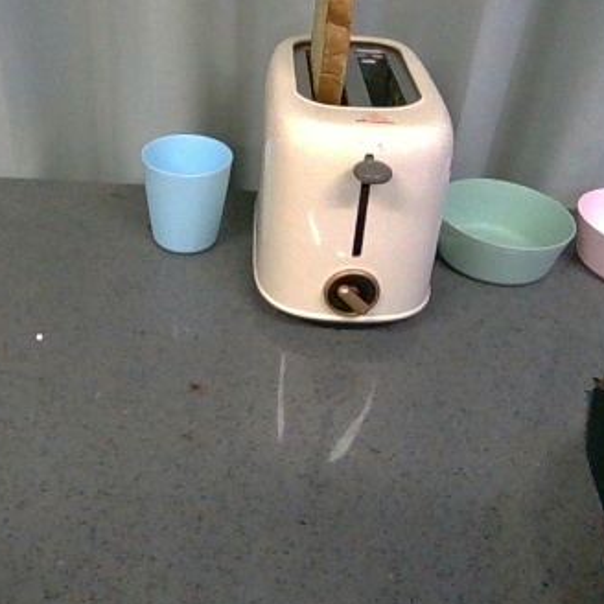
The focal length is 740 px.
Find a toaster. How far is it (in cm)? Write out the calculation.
Pixel: (352, 170)
Opposite edges: (262, 172), (445, 188)
Size in pixels = √((445 - 262)² + (188 - 172)²) = 184 px
True size ≈ 12.7 cm
Distance from the camera = focal length · true size / size in pixels = 740 · 12.7 / 184 = 51.1 cm
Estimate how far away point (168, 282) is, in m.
0.607
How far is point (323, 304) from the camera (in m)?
0.539
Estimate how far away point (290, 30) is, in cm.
67.2
